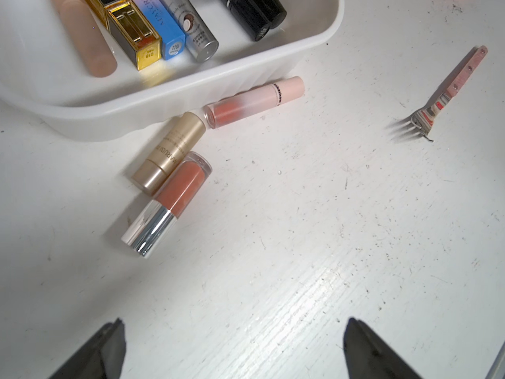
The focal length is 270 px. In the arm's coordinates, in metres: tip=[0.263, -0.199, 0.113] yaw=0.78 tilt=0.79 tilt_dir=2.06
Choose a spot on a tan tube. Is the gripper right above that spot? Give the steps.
Tan tube: at (76, 18)
Where the gripper would land: (194, 299)
Gap right in the image ≈ -0.094 m
Gap up in the image ≈ 0.182 m
Image right, in the arm's axes = (cos(yaw), sin(yaw)) = (cos(0.78), sin(0.78)) = (0.711, 0.703)
Image up, in the arm's axes = (-sin(yaw), cos(yaw)) = (-0.703, 0.711)
Move = gap right * image right + gap up * image up = -0.094 * (0.711, 0.703) + 0.182 * (-0.703, 0.711) = (-0.195, 0.063) m
New position = tip + move = (0.263, -0.199) + (-0.195, 0.063) = (0.068, -0.136) m
Length of the move = sqrt((-0.195)^2 + 0.063^2) = 0.205 m
Lined up (within 0.02 m)? 0.205 >= 0.02, so no
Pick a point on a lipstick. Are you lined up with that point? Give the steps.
Lipstick: at (158, 217)
Where the gripper would land: (194, 299)
Gap right in the image ≈ -0.029 m
Gap up in the image ≈ 0.051 m
Image right, in the arm's axes = (cos(yaw), sin(yaw)) = (cos(0.78), sin(0.78)) = (0.711, 0.703)
Image up, in the arm's axes = (-sin(yaw), cos(yaw)) = (-0.703, 0.711)
Move = gap right * image right + gap up * image up = -0.029 * (0.711, 0.703) + 0.051 * (-0.703, 0.711) = (-0.056, 0.016) m
New position = tip + move = (0.263, -0.199) + (-0.056, 0.016) = (0.207, -0.183) m
Length of the move = sqrt((-0.056)^2 + 0.016^2) = 0.058 m
Lined up (within 0.02 m)? 0.058 >= 0.02, so no
